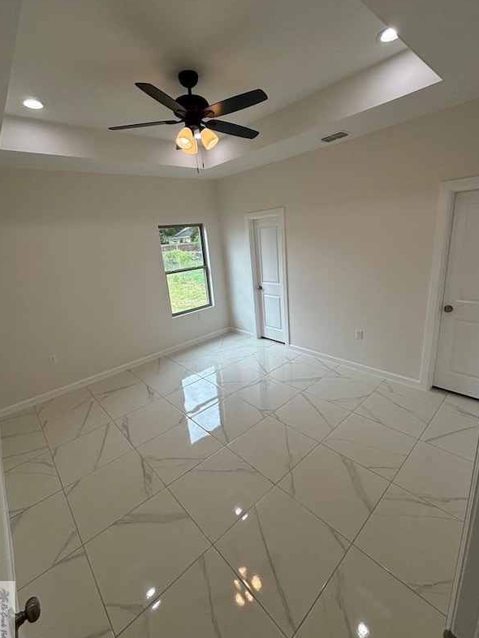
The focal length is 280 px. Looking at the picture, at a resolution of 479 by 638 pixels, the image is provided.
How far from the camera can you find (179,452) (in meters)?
2.49

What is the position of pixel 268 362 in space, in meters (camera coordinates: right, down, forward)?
(0.41, 0.61, 4.05)

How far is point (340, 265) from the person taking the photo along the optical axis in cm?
345

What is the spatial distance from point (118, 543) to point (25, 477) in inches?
44.7

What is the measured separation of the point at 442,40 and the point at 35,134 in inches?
126

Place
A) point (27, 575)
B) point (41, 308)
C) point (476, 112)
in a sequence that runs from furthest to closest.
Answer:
1. point (41, 308)
2. point (476, 112)
3. point (27, 575)

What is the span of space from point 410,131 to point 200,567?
147 inches

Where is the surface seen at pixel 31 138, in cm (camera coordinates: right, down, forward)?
(-193, -168, 259)

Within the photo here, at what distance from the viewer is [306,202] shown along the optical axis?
3.56 m

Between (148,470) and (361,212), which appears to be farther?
(361,212)

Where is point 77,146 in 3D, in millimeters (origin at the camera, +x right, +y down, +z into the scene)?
(-1635, -1745, 2825)

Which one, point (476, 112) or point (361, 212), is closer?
point (476, 112)

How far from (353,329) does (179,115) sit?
2.89 metres

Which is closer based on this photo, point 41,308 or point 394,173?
point 394,173

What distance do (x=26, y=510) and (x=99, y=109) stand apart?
331cm

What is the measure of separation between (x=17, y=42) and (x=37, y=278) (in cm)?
221

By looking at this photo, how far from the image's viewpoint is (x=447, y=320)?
2.83 m

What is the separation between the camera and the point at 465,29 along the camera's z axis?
4.71 feet

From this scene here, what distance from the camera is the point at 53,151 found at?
2.70 meters

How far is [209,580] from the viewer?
1.56 meters

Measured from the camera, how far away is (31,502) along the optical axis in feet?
6.85

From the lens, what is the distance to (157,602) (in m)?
1.49

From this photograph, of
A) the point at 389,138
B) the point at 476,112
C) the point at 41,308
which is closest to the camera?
the point at 476,112
